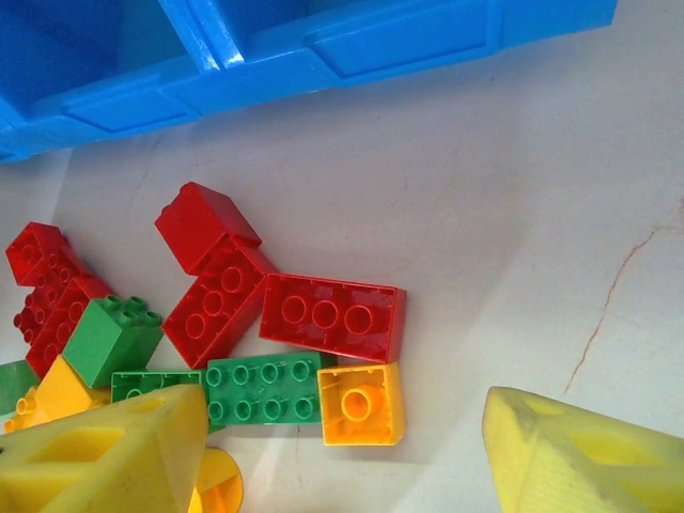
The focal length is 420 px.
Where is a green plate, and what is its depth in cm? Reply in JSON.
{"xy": [262, 390], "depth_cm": 19.6}
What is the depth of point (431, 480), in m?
0.180
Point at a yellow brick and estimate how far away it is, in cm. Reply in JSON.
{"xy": [361, 404], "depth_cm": 18.0}
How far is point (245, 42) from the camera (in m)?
0.180
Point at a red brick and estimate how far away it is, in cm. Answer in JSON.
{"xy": [331, 315], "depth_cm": 18.8}
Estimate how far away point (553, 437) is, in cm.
6.8
